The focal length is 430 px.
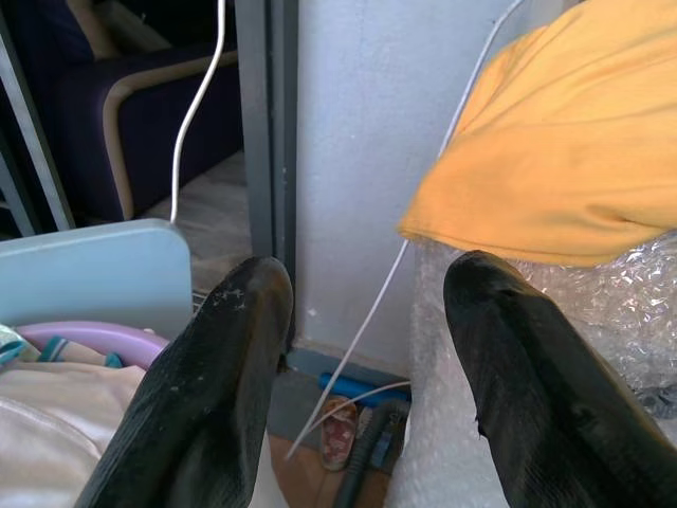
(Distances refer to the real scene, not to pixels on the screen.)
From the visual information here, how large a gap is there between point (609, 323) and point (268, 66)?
0.638 m

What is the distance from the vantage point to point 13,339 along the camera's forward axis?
354mm

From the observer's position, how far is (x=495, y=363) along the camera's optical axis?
76mm

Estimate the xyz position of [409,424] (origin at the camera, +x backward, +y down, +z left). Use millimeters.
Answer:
(-281, 114, -45)

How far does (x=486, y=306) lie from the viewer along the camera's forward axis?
80 millimetres

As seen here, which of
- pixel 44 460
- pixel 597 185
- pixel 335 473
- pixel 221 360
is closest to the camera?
pixel 221 360

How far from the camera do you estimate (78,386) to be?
12.58 inches

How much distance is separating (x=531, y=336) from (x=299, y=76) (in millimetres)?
719

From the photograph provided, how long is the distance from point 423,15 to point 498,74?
1.416 feet

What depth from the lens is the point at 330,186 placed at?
0.812 meters

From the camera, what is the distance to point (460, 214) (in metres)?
0.192

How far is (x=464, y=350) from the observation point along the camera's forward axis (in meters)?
0.094

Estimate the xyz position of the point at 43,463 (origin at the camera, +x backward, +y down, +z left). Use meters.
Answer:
(-0.262, 0.130, 0.183)

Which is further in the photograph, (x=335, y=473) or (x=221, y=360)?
(x=335, y=473)

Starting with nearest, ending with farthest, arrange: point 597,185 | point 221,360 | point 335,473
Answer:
point 221,360 < point 597,185 < point 335,473

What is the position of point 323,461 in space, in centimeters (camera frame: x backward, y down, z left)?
(-89.1, 43.9, 3.8)

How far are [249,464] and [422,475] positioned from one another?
0.232m

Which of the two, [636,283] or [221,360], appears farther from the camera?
[636,283]

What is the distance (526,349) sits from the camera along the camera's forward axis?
65 mm

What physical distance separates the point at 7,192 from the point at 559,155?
1.216m

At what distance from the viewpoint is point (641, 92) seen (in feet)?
0.520

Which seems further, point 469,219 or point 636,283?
point 469,219

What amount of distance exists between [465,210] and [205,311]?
14.3cm
